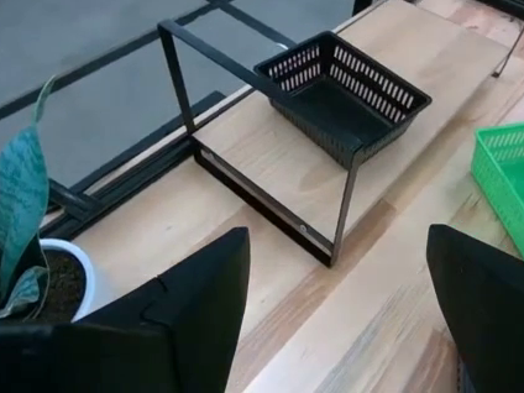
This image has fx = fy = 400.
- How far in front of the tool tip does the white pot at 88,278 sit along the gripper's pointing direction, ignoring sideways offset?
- about 161mm
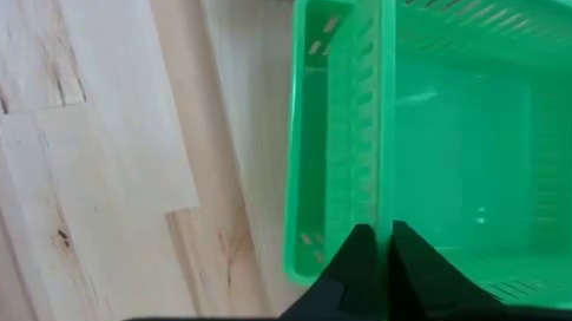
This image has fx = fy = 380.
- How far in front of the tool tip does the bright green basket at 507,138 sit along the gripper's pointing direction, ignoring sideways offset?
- about 128mm
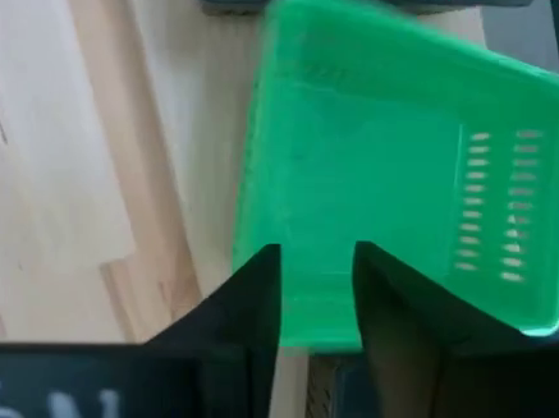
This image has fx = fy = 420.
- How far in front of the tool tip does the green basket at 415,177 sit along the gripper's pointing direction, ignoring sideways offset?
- about 127mm
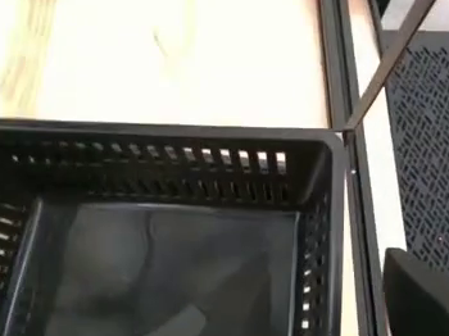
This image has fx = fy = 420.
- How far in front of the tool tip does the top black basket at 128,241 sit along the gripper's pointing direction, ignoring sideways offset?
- about 89mm
